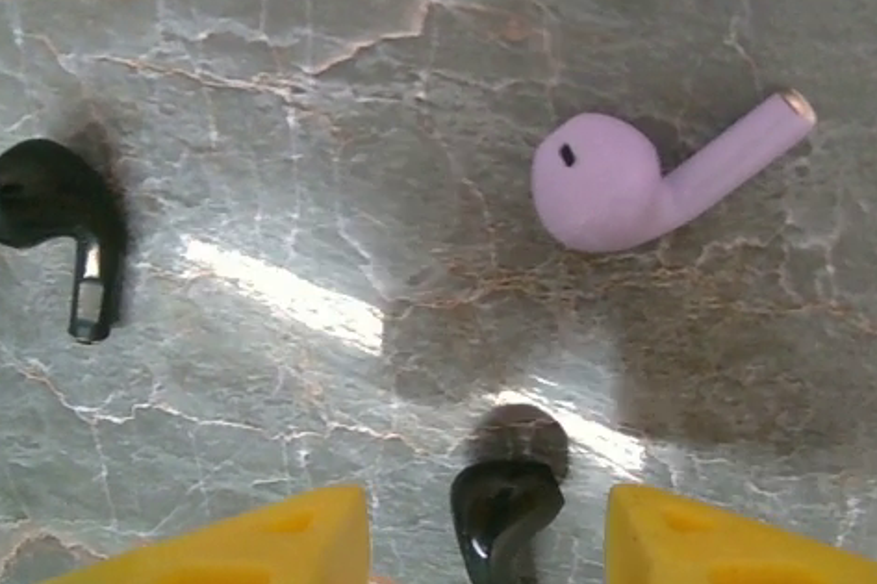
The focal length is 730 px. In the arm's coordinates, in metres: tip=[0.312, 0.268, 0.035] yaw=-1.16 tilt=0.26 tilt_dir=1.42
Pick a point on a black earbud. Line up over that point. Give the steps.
Black earbud: pixel (503, 499)
Where the gripper would land: (504, 462)
Error right in the picture ≈ 0.000 m
Error up in the picture ≈ -0.004 m
Picture right, in the arm's axes = (cos(yaw), sin(yaw)) = (cos(-1.16), sin(-1.16)) = (0.399, -0.917)
Picture up, in the arm's axes = (-sin(yaw), cos(yaw)) = (0.917, 0.399)
Move = error right * picture right + error up * picture up = 0.000 * (0.399, -0.917) + (-0.004) * (0.917, 0.399) = (-0.004, -0.002) m
Target = tip + move = (0.312, 0.268) + (-0.004, -0.002) = (0.308, 0.266) m
Length of the move = sqrt((-0.004)^2 + (-0.002)^2) = 0.004 m
Lined up already (within 0.02 m)? 0.004 < 0.02, so yes
